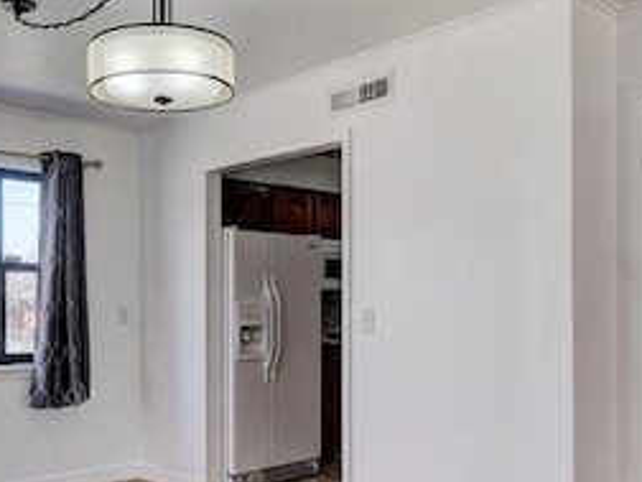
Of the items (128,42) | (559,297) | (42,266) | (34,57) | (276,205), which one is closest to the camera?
(128,42)

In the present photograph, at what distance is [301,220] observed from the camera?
19.5ft

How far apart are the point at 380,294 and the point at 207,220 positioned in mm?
1593

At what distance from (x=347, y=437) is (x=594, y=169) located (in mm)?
1735

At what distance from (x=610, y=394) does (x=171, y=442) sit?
2.93 meters

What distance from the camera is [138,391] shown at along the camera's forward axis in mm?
5290

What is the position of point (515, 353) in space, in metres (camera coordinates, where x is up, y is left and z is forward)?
(-0.49, -0.81, 3.28)

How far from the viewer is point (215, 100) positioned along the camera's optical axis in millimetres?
2688

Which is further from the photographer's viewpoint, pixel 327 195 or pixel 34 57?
pixel 327 195

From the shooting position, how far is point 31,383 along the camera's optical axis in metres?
4.67

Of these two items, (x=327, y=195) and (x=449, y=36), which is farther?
(x=327, y=195)

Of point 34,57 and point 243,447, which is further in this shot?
point 243,447

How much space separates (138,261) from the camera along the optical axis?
17.6 ft

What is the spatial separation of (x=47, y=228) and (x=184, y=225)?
0.91 m

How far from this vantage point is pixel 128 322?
17.3 ft

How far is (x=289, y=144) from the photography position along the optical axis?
433cm

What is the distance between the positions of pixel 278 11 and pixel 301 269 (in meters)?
2.37

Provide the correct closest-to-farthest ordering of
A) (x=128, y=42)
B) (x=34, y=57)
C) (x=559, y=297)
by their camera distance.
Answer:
1. (x=128, y=42)
2. (x=559, y=297)
3. (x=34, y=57)

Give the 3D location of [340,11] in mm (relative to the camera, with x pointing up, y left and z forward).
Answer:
(982, -60, 3404)

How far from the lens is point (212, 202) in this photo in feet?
16.3

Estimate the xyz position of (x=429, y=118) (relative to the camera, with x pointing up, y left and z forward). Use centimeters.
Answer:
(56, -48, 366)

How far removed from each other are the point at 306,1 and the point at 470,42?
2.52ft

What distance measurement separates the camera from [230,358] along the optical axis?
4904 millimetres
